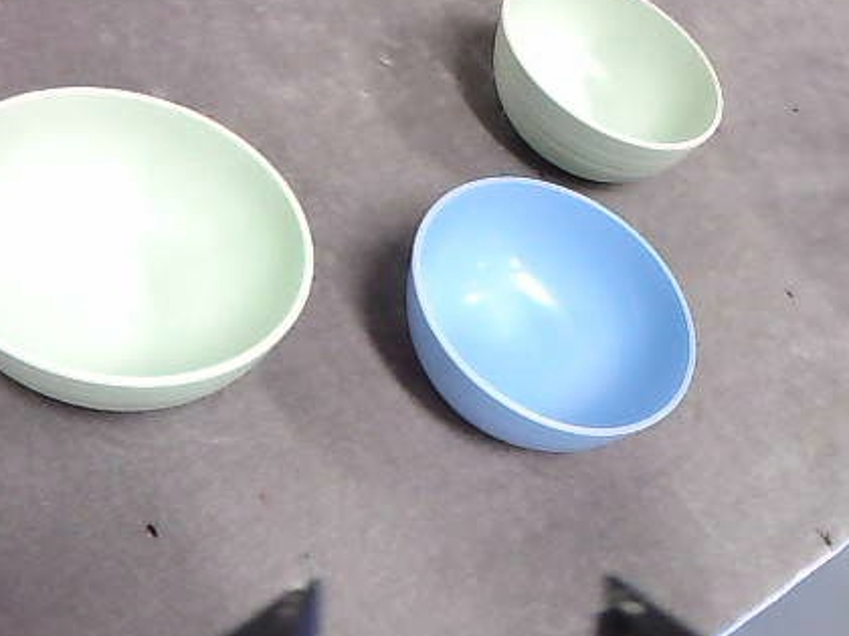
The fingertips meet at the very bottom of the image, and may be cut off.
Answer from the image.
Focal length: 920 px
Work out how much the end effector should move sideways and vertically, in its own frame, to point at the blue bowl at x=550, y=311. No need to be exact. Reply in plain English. The gripper should go 5 cm to the right and 4 cm down.
